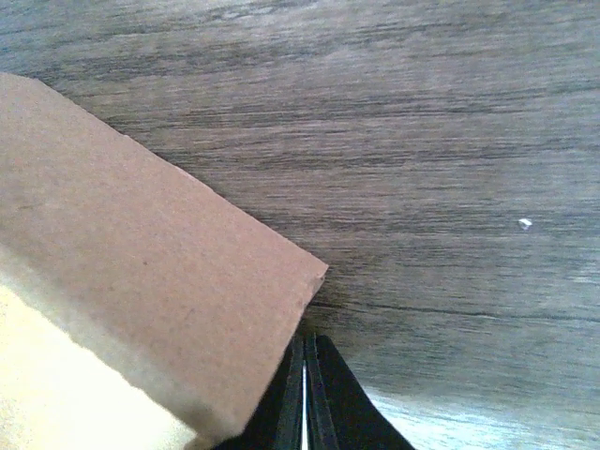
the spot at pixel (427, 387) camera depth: 4 in
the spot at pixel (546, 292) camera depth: 3 in
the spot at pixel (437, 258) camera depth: 3 in
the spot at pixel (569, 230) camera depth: 3 in
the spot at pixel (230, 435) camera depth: 2 in
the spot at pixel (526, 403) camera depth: 3 in
